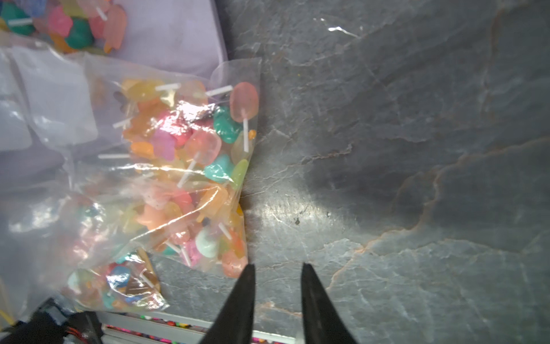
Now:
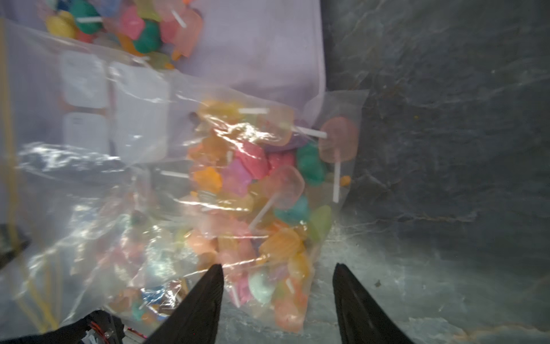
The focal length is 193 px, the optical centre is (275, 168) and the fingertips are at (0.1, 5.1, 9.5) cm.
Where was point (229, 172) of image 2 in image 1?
[158, 142]
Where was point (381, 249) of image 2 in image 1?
[294, 191]
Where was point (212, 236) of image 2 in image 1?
[154, 200]
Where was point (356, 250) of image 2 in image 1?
[277, 196]
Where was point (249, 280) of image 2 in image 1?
[196, 240]
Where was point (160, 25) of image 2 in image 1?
[89, 22]
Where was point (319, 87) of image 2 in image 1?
[219, 58]
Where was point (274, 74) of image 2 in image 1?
[191, 55]
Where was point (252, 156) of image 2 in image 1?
[175, 125]
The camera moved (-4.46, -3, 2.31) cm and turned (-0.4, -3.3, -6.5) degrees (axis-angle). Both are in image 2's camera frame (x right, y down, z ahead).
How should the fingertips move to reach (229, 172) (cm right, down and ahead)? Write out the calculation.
In image 1: (158, 142)
Lens distortion: small
With the camera's turn undone = (158, 142) rotated by (0.4, 3.3, 6.5) degrees = (176, 129)
Parallax in x = 176 − 229 = -53 px
Pixels from centre = 176 − 275 = -99 px
Depth = (focal length × move right − pixels from centre × move ahead) / parallax = (193 × (-4.46) − (-99) × 2.31) / (-53) = (-860.78 − (-228.69)) / (-53) = -632.09 / (-53) = 11.9 cm
Right of the camera = (x − centre x) × depth / focal length = (229 − 275) × 11.9 / 193 = -2.8 cm
Down from the camera = (y − centre y) × depth / focal length = (172 − 168) × 11.9 / 193 = 0.2 cm
Offset = (right, down, depth) − fingertips = (-2.8, 0.2, 11.9) − (0.1, 5.1, 9.5) = (-2.9, -4.9, 2.4) cm
If I closed now, would that point be between the fingertips? no
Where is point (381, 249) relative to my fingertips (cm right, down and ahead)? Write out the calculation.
In image 1: (294, 191)
Lens distortion: small
With the camera's turn undone = (294, 191) rotated by (0.4, 3.3, 6.5) degrees = (303, 192)
Parallax in x = 303 − 381 = -78 px
Pixels from centre = 303 − 275 = 28 px
Depth = (focal length × move right − pixels from centre × move ahead) / parallax = (193 × (-4.46) − 28 × 2.31) / (-78) = (-860.78 − 64.68) / (-78) = -925.46 / (-78) = 11.9 cm
Right of the camera ≈ 6.5 cm
Down from the camera ≈ 4.7 cm
Offset = (right, down, depth) − fingertips = (6.5, 4.7, 11.9) − (0.1, 5.1, 9.5) = (6.4, -0.4, 2.4) cm
If I closed now, would that point be between the fingertips? no
